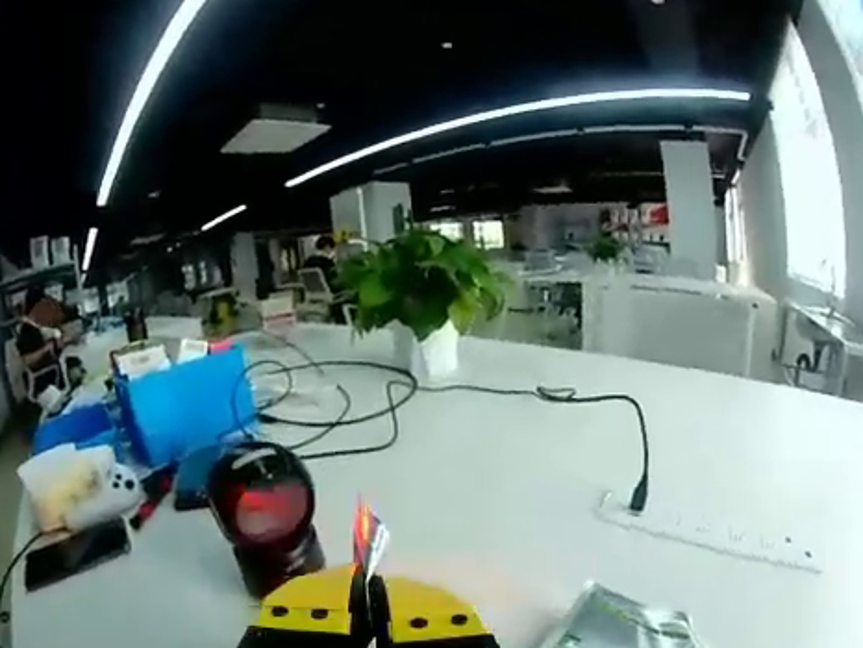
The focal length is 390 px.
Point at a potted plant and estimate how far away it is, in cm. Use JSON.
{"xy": [423, 295], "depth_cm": 73.0}
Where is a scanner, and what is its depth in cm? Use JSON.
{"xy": [265, 513], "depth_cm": 28.3}
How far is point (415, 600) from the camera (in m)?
0.085
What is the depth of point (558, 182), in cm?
451.1
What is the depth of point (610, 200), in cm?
419.9
